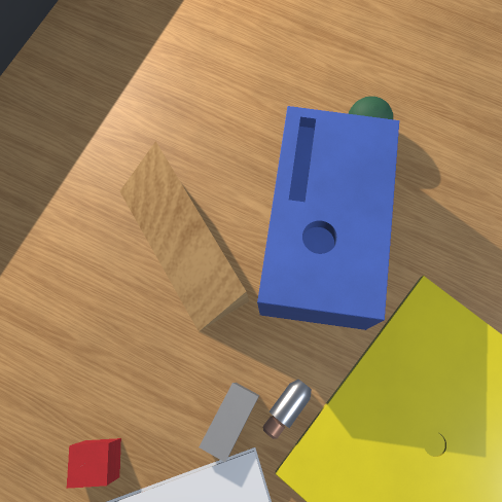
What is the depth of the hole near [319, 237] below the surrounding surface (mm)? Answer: 15 millimetres
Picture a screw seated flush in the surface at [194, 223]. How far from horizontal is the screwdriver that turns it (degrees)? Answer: 47°
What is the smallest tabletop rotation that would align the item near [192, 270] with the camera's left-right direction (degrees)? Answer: 59°
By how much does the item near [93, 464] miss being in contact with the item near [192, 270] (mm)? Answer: 103 millimetres
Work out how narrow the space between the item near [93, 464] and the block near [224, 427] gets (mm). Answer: 67 millimetres
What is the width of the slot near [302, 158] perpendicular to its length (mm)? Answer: 13 millimetres
